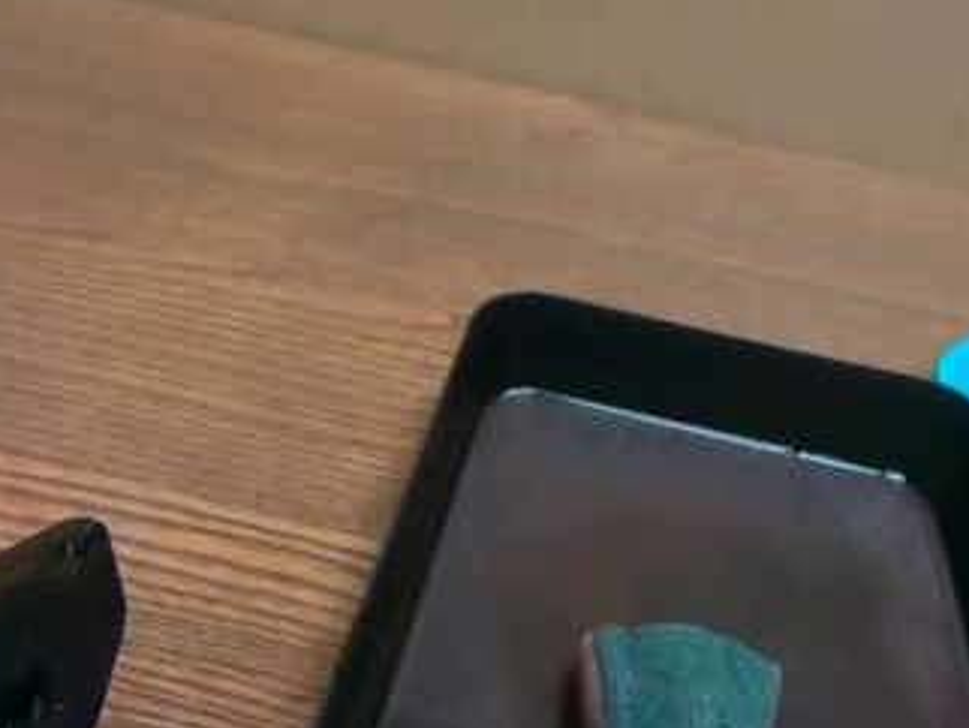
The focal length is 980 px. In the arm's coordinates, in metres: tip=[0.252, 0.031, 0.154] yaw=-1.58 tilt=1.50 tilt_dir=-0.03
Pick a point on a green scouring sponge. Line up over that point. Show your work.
Green scouring sponge: at (675, 687)
Spot straight below the gripper: below the picture
Offset right in the picture ~ 0.048 m
Offset up in the picture ~ 0.085 m
Picture right, in the arm's axes = (cos(yaw), sin(yaw)) = (cos(-1.58), sin(-1.58)) = (-0.009, -1.000)
Picture up, in the arm's axes = (-sin(yaw), cos(yaw)) = (1.000, -0.009)
Move = offset right * picture right + offset up * picture up = 0.048 * (-0.009, -1.000) + 0.085 * (1.000, -0.009) = (0.085, -0.049) m
Target = tip + move = (0.252, 0.031) + (0.085, -0.049) = (0.337, -0.018) m
Length of the move = sqrt(0.085**2 + (-0.049)**2) = 0.098 m
Already lined up (within 0.02 m)? 0.098 >= 0.02, so no
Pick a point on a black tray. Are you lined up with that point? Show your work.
Black tray: at (817, 407)
Spot straight below the gripper: below the picture
Offset right in the picture ~ 0.111 m
Offset up in the picture ~ 0.209 m
Picture right, in the arm's axes = (cos(yaw), sin(yaw)) = (cos(-1.58), sin(-1.58)) = (-0.009, -1.000)
Picture up, in the arm's axes = (-sin(yaw), cos(yaw)) = (1.000, -0.009)
Move = offset right * picture right + offset up * picture up = 0.111 * (-0.009, -1.000) + 0.209 * (1.000, -0.009) = (0.208, -0.113) m
Target = tip + move = (0.252, 0.031) + (0.208, -0.113) = (0.460, -0.082) m
Length of the move = sqrt(0.208**2 + (-0.113)**2) = 0.237 m
Lined up (within 0.02 m)? 0.237 >= 0.02, so no
